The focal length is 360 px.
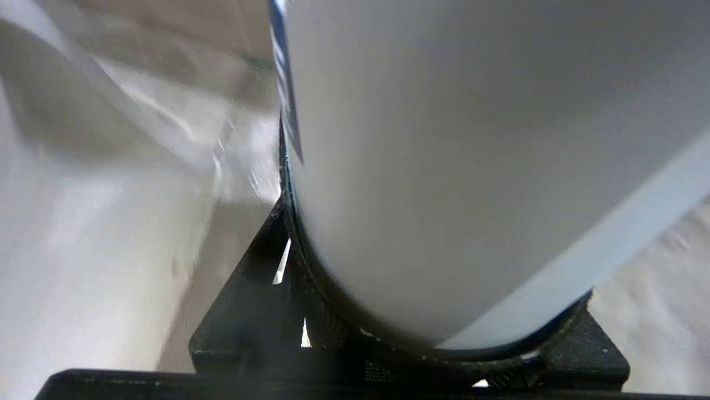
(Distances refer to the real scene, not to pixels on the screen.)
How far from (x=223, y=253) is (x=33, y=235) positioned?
0.187 metres

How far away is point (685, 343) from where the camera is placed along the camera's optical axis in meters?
0.402

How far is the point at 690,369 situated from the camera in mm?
395

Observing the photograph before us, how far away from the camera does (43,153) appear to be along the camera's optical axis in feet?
1.285

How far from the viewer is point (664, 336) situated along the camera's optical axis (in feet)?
1.308

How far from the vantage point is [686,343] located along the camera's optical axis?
40.2cm

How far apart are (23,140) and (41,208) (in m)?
0.080

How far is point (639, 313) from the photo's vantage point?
15.75 inches

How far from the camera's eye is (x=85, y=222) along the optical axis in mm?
384

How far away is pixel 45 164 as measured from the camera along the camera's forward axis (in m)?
0.389

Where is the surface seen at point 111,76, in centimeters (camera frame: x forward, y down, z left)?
(43.6, -15.1, 29.8)

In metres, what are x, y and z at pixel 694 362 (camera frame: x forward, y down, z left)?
(0.398, 0.183, -0.382)

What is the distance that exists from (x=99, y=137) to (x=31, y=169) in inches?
2.79

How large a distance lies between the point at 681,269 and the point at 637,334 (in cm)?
10.6

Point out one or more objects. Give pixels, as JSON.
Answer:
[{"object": "big white bottle", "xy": [471, 139]}]
